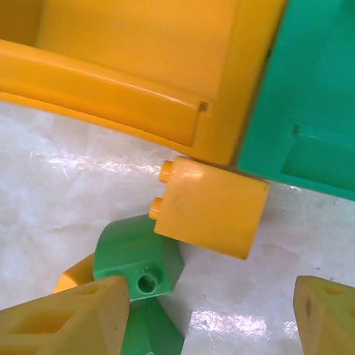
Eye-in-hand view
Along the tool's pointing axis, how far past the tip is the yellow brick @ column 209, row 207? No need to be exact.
About 0.03 meters.
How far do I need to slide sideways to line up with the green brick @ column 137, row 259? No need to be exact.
0.03 meters to the left.
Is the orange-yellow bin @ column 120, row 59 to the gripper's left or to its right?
Left.
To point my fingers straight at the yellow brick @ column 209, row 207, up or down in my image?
Up.
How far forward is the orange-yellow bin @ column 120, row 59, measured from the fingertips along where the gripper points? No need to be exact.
About 0.08 meters.
